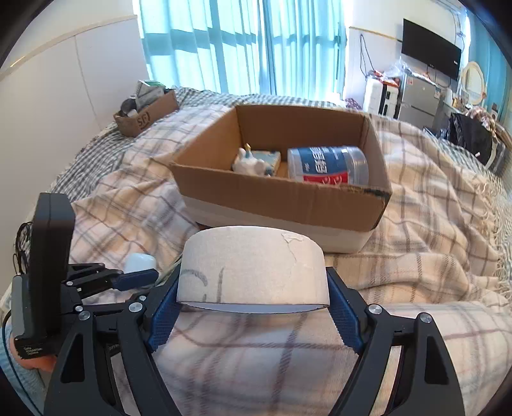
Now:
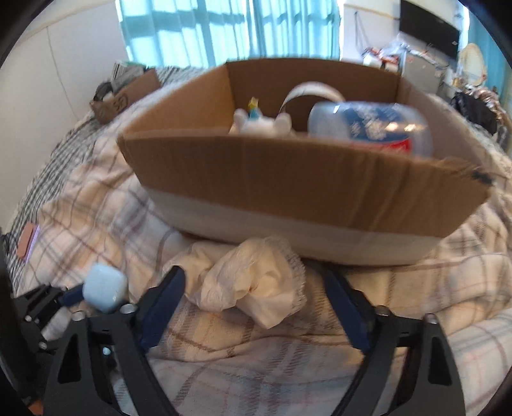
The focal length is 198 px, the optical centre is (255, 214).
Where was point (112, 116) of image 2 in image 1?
[135, 131]
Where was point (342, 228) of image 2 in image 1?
[291, 222]
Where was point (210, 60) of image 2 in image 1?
[222, 80]
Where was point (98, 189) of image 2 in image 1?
[132, 194]
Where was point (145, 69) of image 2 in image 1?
[165, 90]
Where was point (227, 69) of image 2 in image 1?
[236, 112]
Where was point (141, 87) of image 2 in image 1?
[162, 107]
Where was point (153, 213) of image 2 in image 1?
[179, 214]
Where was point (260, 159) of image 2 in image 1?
[248, 186]
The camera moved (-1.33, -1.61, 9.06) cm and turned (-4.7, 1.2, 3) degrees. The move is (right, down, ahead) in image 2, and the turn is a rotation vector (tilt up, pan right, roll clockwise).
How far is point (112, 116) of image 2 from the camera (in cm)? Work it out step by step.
Match in image 1: (135, 131)
Lens distortion: too large to triangulate
Depth by eye ≈ 40.2 cm
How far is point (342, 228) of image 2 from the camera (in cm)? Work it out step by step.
Match in image 1: (291, 222)
Lens distortion: too large to triangulate
Depth by eye ≈ 9.1 cm
